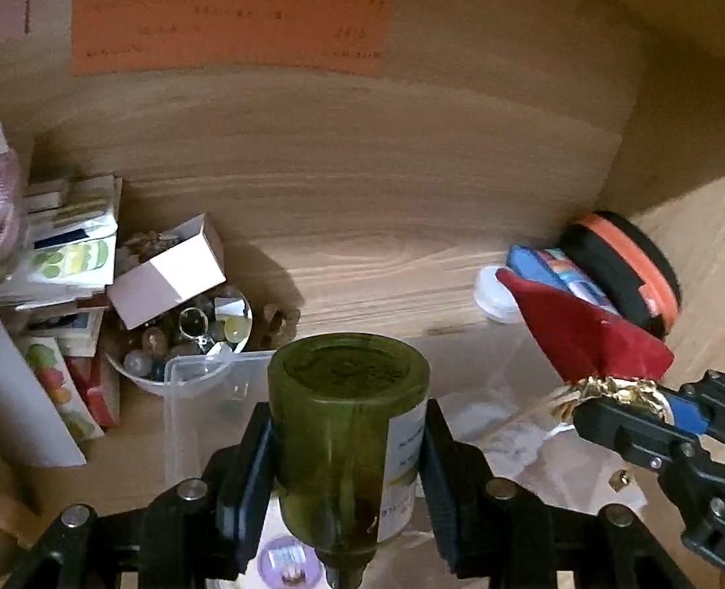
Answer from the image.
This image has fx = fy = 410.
[request] Between pixel column 538, row 190 and the pouch near column 580, row 332, which is at greater depth? If it isn't there, say N/A.
[reply] pixel column 538, row 190
[request] I need the depth offset of pixel column 61, row 74 relative to pixel column 355, row 359, please. I need it in centimetres. A rough figure will do. Number only.
[reply] 6
